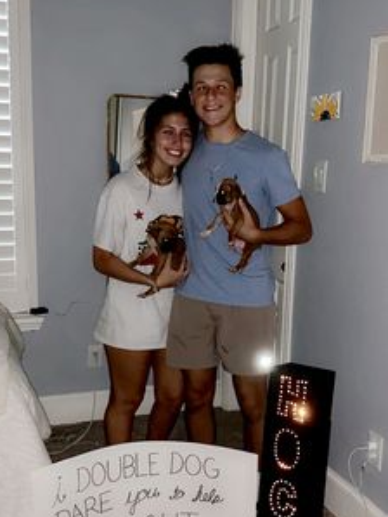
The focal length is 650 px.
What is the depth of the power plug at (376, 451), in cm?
217.4
